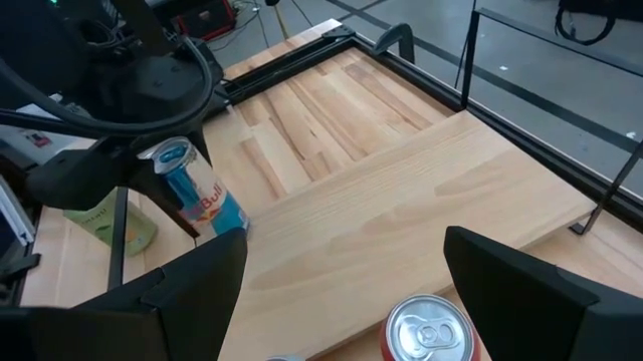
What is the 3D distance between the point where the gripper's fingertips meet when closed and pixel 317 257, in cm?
25.7

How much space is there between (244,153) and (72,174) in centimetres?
37.1

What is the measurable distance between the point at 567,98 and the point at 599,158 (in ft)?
1.389

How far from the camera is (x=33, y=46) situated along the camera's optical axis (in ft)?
0.552

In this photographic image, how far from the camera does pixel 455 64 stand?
6.718 feet

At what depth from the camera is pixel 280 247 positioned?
0.379 metres

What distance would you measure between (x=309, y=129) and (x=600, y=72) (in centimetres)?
190.2

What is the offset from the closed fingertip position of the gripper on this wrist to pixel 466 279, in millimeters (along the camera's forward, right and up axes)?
(-15, 32, -9)

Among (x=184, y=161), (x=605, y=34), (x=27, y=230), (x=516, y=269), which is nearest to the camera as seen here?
(x=516, y=269)

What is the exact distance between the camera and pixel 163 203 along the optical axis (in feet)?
1.026

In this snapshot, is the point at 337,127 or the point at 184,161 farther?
the point at 337,127

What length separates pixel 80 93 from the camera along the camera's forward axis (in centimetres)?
23.6

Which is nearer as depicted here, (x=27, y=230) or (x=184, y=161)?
(x=184, y=161)

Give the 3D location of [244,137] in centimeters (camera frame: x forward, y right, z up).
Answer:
(61.5, -14.0, 8.5)

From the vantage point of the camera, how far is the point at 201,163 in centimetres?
31.8

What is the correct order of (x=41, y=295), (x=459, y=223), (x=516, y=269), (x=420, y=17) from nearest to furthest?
(x=516, y=269) < (x=459, y=223) < (x=41, y=295) < (x=420, y=17)

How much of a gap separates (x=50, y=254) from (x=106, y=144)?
436mm

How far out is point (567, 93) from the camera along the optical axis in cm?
163.2

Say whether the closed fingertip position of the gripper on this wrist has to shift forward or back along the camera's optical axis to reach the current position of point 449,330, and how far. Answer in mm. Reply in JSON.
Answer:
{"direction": "forward", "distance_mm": 101}

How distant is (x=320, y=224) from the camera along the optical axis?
38.8 centimetres

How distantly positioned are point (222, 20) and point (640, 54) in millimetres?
3198

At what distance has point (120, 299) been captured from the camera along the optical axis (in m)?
0.061

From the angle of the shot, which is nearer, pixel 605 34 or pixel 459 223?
pixel 459 223

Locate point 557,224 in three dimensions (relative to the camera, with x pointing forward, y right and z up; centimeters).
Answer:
(31.7, 23.5, -4.1)

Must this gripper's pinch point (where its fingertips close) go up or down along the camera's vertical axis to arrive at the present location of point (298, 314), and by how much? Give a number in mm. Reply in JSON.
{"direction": "down", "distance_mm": 111}

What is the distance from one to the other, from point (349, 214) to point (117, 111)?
0.254 meters

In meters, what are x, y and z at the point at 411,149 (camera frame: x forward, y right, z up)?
(0.431, 0.123, 0.044)
